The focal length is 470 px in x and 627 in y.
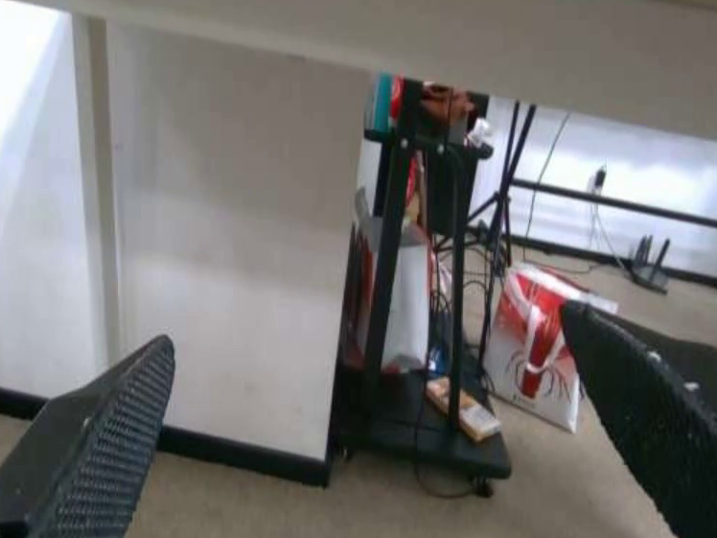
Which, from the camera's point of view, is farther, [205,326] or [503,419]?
[503,419]

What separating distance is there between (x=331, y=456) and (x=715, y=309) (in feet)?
8.384

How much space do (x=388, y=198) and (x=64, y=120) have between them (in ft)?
1.979

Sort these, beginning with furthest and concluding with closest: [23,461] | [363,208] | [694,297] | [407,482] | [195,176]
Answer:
1. [694,297]
2. [363,208]
3. [407,482]
4. [195,176]
5. [23,461]

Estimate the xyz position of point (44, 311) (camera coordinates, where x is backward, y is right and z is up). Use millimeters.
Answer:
(-883, -627, -63)

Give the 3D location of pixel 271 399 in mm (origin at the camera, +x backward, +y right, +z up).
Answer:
(-924, -174, -198)

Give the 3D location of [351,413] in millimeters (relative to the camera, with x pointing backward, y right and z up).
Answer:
(-1063, -17, -250)

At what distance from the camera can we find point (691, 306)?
2574 millimetres

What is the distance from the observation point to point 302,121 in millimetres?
792

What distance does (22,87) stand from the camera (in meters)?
0.780

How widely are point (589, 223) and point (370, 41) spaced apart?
9.910 feet

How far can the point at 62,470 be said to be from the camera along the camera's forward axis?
0.068 m

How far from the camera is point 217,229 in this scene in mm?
837

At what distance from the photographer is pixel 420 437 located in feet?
3.426

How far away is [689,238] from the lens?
293.1 cm

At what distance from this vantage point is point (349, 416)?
1.055m

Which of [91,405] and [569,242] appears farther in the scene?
[569,242]

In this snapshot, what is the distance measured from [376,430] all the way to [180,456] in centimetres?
42.5

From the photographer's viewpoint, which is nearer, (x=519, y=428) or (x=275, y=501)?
(x=275, y=501)

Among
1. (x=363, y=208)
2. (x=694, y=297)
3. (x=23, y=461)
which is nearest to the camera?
(x=23, y=461)

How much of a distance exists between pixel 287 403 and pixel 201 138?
41.3 centimetres

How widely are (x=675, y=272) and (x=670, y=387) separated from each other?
346.0 centimetres

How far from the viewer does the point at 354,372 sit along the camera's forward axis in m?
1.193
